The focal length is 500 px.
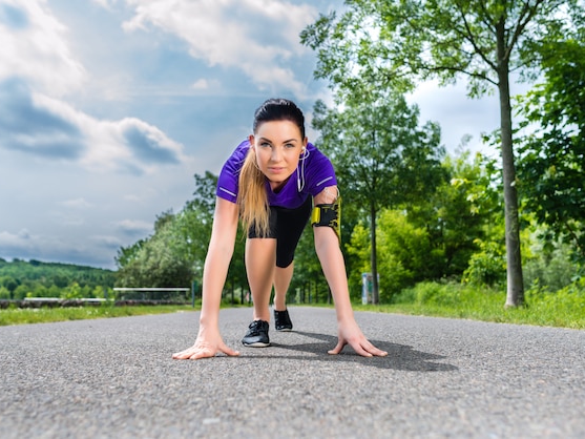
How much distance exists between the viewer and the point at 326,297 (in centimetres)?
5271

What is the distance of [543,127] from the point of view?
9.56 m

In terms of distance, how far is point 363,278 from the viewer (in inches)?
842

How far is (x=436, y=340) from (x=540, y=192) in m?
5.90

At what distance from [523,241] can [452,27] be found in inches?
646

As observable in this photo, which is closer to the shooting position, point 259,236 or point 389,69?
point 259,236

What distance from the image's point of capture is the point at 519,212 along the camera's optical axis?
1013 centimetres

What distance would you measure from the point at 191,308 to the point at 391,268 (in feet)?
57.4

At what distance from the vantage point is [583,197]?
8388 mm

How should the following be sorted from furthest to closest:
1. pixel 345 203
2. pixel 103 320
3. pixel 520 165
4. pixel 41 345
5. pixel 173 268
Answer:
1. pixel 173 268
2. pixel 345 203
3. pixel 520 165
4. pixel 103 320
5. pixel 41 345

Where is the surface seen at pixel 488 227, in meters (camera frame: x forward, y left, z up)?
(32.66, -12.73, -0.51)

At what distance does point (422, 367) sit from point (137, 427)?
5.19 ft

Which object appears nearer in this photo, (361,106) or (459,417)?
(459,417)

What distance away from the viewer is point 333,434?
1.45 metres

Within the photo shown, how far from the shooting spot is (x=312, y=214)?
3388mm

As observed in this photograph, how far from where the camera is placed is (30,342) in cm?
408

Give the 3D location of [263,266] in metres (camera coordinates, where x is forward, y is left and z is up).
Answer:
(3.87, 0.23, -0.36)

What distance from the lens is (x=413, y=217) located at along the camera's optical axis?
33.0 meters

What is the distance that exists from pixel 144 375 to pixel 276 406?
0.91 metres

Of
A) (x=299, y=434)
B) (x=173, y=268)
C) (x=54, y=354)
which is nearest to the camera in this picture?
(x=299, y=434)

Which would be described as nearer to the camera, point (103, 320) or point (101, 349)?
point (101, 349)

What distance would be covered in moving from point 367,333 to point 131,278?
47.8 meters

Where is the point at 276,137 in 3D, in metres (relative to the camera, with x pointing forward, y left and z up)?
(3.07, 0.10, 0.51)
